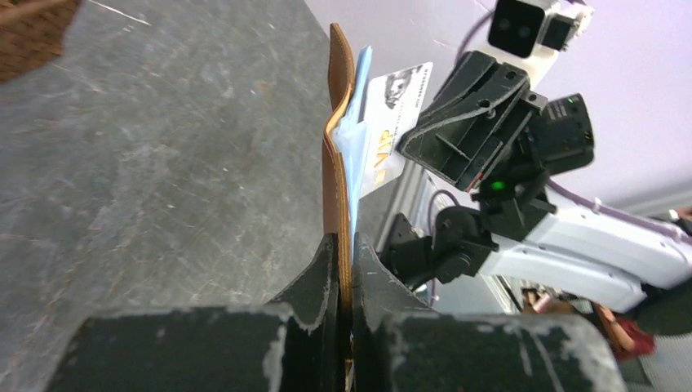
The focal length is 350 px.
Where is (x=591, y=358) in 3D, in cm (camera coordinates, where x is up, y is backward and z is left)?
(-1.4, -3.1, -2.1)

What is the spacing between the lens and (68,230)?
0.23 metres

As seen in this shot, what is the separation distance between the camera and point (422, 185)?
2.416 ft

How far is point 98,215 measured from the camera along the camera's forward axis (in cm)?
24.8

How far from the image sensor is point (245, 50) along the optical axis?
44.0cm

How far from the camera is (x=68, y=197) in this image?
0.24m

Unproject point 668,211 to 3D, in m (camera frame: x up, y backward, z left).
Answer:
(-0.027, -0.653, -0.593)

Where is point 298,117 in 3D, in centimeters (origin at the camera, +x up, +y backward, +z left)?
(10.8, -47.8, 7.3)

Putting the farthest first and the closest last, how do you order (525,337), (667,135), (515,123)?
1. (667,135)
2. (515,123)
3. (525,337)

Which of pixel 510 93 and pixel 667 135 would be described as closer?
pixel 510 93

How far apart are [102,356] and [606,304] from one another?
1.758 ft

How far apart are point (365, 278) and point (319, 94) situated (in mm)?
487

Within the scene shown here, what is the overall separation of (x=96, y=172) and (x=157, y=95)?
9.7 centimetres

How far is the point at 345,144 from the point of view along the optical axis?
0.13m

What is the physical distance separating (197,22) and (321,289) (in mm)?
409

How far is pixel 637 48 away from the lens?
544mm

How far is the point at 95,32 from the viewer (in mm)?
292

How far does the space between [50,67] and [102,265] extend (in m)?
0.15

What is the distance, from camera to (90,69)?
0.28m

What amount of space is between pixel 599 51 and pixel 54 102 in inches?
27.85

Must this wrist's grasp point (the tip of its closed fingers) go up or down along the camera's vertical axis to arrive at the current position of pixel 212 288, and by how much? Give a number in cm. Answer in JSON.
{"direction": "down", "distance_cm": 5.9}

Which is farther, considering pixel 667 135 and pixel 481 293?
pixel 481 293

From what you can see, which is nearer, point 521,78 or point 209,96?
point 521,78

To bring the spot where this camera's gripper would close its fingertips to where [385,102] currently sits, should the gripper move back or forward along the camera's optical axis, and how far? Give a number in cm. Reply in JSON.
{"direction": "forward", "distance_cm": 4.4}

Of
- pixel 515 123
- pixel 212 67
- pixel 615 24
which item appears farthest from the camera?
pixel 615 24

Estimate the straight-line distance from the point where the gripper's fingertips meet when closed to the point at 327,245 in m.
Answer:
0.03

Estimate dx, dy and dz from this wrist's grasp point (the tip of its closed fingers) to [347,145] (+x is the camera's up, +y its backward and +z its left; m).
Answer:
(0.037, 0.019, 0.000)
